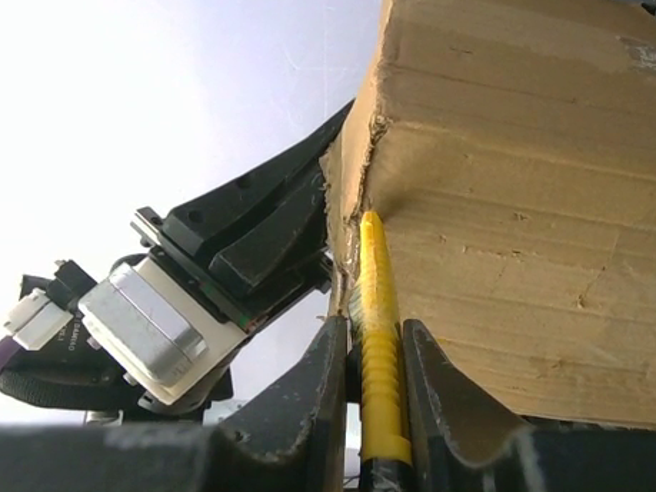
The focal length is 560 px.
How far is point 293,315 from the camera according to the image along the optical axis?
0.85 meters

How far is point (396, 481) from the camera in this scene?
91 mm

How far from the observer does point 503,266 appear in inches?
8.72

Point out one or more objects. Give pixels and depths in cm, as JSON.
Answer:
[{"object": "cutter", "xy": [375, 319], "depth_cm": 13.2}]

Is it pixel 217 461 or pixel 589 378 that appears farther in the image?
pixel 589 378

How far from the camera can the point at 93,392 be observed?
0.990ft

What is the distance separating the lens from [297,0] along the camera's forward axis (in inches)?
31.02

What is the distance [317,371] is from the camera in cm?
10.2

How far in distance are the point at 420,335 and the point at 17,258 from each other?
2.813 feet

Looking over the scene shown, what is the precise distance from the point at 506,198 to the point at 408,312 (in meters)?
0.07

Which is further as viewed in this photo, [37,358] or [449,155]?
[37,358]

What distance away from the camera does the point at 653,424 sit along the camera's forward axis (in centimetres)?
27.1

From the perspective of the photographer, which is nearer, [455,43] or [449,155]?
[449,155]

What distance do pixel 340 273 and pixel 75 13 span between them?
727 millimetres

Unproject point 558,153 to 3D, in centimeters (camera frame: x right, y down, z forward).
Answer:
(8.0, -3.2, 18.9)

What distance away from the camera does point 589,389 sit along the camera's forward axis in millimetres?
258

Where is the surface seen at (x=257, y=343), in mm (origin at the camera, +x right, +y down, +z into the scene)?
(-104, 148, 861)

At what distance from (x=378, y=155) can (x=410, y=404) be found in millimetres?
122
